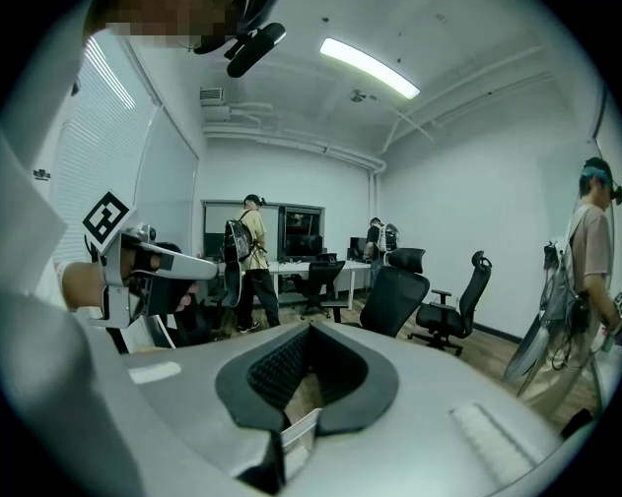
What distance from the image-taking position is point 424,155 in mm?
2084

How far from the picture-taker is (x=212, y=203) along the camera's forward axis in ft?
7.353

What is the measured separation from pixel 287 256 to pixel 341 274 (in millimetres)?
1186

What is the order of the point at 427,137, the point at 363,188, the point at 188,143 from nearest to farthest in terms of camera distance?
the point at 188,143 → the point at 427,137 → the point at 363,188

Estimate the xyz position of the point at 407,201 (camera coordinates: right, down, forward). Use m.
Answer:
(1.859, -0.911, 2.535)

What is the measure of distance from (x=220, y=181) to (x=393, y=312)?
9.504ft

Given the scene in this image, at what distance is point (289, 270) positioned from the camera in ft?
6.565

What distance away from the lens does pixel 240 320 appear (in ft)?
5.481

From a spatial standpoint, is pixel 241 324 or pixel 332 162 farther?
pixel 332 162

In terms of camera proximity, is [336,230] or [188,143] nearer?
[188,143]

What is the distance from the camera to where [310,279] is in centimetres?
192.5

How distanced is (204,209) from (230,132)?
133.8 cm

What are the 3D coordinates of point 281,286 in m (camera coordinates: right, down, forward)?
(-0.590, 0.770, 2.908)

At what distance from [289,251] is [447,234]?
2.545 m

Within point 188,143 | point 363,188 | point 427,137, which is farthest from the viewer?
point 363,188

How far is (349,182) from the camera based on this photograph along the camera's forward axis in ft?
9.627

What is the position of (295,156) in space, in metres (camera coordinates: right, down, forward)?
(-0.289, -1.707, 2.526)

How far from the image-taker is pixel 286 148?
2455mm

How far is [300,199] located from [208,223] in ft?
5.495

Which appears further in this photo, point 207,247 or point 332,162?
point 332,162

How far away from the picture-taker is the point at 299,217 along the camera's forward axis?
2800 mm

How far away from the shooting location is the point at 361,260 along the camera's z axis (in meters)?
2.810

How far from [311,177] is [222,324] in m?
2.821
